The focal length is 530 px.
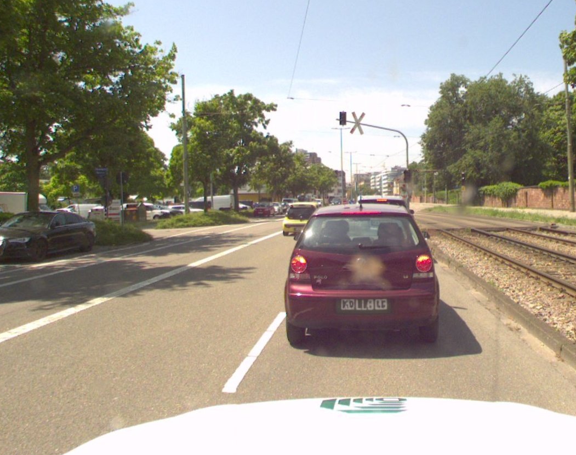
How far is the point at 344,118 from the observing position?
29.4 meters

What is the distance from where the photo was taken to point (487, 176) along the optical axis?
63.6 m

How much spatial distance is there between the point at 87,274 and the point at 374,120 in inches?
806

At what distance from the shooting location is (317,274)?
5.35m

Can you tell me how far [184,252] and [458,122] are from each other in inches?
2339

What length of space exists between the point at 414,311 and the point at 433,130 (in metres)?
70.7

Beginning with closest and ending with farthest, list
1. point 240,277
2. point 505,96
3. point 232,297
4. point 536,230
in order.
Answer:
point 232,297, point 240,277, point 536,230, point 505,96

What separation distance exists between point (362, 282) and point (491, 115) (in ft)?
221

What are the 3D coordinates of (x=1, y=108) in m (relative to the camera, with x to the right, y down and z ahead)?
(-9.96, -4.21, 20.16)

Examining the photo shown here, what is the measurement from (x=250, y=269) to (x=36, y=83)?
12.4m

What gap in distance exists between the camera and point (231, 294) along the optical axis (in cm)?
895

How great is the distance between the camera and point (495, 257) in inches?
498

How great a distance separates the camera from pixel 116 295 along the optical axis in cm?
900

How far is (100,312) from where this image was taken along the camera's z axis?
7.77m

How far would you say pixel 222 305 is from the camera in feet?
26.3

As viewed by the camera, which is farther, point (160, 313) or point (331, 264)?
point (160, 313)

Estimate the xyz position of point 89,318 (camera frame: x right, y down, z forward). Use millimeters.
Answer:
(-2515, 1155, 7402)

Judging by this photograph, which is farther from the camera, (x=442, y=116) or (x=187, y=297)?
(x=442, y=116)

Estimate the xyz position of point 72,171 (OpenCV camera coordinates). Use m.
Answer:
(-14.21, -3.82, 37.94)

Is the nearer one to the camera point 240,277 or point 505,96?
point 240,277

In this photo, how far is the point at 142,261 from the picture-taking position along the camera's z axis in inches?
586

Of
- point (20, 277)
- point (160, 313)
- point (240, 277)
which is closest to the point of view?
point (160, 313)

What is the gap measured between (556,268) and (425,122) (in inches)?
2632
